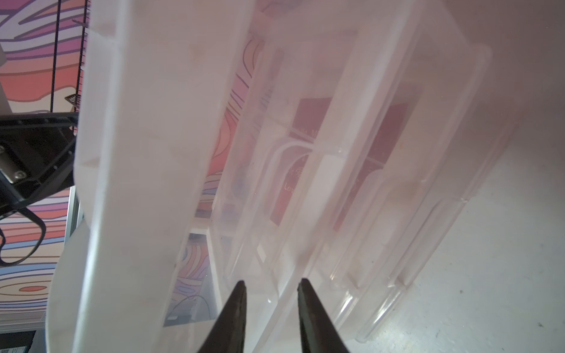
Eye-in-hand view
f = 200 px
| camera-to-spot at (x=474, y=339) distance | 15 centimeters. |
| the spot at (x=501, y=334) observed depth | 14 centimeters. |
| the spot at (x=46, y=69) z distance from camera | 37 centimeters. |
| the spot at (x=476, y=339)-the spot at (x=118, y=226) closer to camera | The spot at (x=118, y=226). |
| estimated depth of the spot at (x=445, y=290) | 17 centimeters. |
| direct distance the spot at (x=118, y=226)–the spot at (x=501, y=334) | 22 centimeters. |
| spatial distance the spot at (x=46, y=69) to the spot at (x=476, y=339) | 71 centimeters. |
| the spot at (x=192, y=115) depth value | 6 centimeters. |
